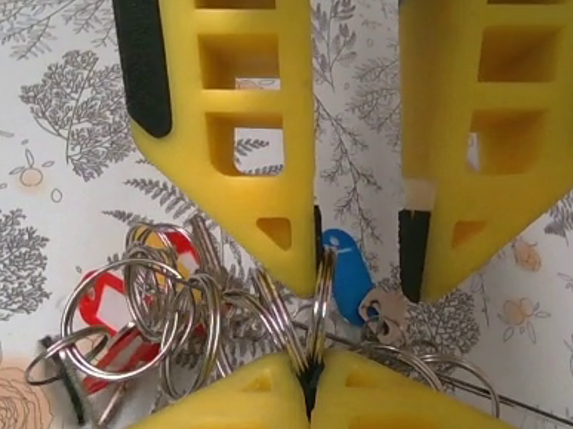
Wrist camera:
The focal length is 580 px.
The point at (221,212) — depth, in mm? Tell me briefly.
=> About 86 mm from the camera.
What's the distance from my viewpoint to the point at (465,382), in mm? Tell me briefly.
=> I'd say 272 mm.
Can you tell how far the point at (19,8) is from the camera, in mm? Tell me briefly.
=> It's about 291 mm away.
Of the point at (242,68) and the point at (535,417), which has the smaller depth? Tell me briefly.
=> The point at (242,68) is closer.
Is the point at (513,298) in excess of 200 mm from the lens? Answer yes or no.
=> yes
If you stretched a string from the point at (465,382) straight to the point at (242,68), how long would it be, in mm? Tell me briefly.
=> Roughly 225 mm in a straight line.
What depth does the camera see the point at (9,62) at, in mm? Tell me briefly.
=> The point at (9,62) sits about 274 mm away.
